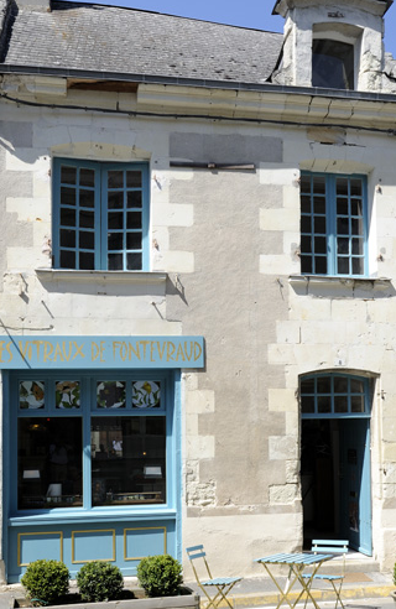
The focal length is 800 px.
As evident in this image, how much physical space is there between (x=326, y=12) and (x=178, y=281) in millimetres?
4398

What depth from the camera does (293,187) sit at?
10.6 meters

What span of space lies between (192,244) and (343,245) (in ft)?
7.36

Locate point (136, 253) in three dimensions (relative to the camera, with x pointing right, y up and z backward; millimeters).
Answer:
(-799, 670, -10389)

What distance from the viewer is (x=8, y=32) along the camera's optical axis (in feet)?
37.8

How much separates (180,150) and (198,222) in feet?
3.19

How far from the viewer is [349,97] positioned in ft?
34.8

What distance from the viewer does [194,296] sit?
10.2 metres

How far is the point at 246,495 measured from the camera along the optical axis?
10.2 m

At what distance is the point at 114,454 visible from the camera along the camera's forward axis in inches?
399

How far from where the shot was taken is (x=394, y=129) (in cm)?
1098

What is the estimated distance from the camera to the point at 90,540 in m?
9.82

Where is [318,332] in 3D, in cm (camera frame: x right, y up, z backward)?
(159, -37, -1052)

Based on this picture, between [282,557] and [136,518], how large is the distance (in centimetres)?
228

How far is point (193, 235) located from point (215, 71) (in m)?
3.03

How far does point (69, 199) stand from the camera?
10.3 meters

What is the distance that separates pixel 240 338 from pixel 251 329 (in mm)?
187

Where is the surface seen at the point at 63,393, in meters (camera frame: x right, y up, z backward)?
(-1.68, -1.11, -10.01)
